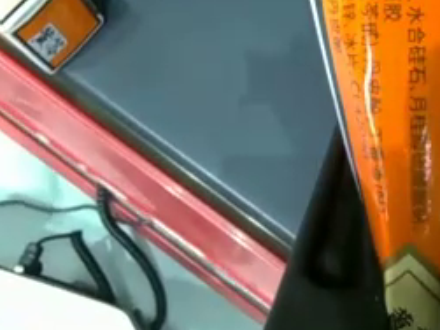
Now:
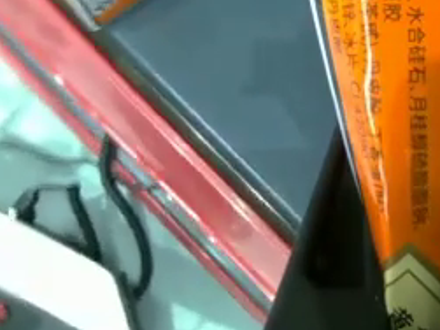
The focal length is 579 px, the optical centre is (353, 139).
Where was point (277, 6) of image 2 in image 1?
[224, 23]
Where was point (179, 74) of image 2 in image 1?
[138, 103]
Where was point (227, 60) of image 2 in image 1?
[182, 83]
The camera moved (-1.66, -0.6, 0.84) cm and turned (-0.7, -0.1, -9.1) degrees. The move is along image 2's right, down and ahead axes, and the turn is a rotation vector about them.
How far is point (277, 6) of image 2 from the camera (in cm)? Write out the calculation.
In image 1: (224, 23)
Lens distortion: small
Without the rotation = (224, 23) rotated by (0.7, 0.1, 9.1) degrees = (245, -3)
Disparity in x = 245 - 277 = -32 px
Pixels from centre = 245 - 353 = -108 px
Depth = (focal length * move right - pixels from centre * move ahead) / disparity = (579 * (-1.66) - (-108) * 0.84) / (-32) = (-961.14 - (-90.72)) / (-32) = -870.42 / (-32) = 27.2 cm
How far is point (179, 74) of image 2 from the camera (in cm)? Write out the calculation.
In image 1: (138, 103)
Lens distortion: small
Without the rotation = (138, 103) rotated by (0.7, 0.1, 9.1) degrees = (148, 62)
Disparity in x = 148 - 179 = -31 px
Pixels from centre = 148 - 353 = -205 px
Depth = (focal length * move right - pixels from centre * move ahead) / disparity = (579 * (-1.66) - (-205) * 0.84) / (-31) = (-961.14 - (-172.2)) / (-31) = -788.94 / (-31) = 25.4 cm
